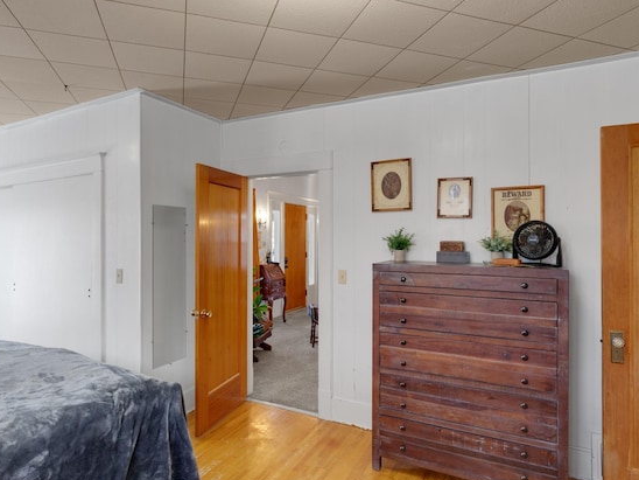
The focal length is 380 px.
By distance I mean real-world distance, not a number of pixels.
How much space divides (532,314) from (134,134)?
3009 mm

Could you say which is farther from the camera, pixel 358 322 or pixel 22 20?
pixel 358 322

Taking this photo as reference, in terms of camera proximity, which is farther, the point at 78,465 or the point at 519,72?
the point at 519,72

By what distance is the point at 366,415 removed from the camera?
3091mm

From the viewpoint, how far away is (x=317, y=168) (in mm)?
3268

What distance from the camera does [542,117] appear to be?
102 inches

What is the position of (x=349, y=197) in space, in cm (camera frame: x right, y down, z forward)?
(24, -35, 317)

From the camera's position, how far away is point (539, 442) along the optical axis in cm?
216

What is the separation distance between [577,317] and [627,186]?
88 centimetres

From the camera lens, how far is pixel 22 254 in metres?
3.58

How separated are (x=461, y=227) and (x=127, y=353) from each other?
9.01ft

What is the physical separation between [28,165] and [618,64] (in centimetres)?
485

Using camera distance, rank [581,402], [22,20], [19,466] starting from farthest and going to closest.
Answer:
[581,402] > [22,20] > [19,466]

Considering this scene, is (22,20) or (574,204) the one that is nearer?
(22,20)

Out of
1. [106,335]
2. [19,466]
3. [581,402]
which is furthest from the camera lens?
[106,335]

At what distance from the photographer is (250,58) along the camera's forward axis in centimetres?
238

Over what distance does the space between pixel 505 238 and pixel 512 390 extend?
0.97 meters

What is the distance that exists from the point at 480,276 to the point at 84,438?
2175 mm

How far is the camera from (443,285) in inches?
93.5

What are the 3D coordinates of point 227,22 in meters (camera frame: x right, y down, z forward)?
(-0.48, -1.14, 1.97)

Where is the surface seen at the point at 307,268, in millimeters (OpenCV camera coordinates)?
(-281, 622, 8380)

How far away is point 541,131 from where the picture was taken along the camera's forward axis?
8.47 ft

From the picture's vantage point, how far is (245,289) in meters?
3.66
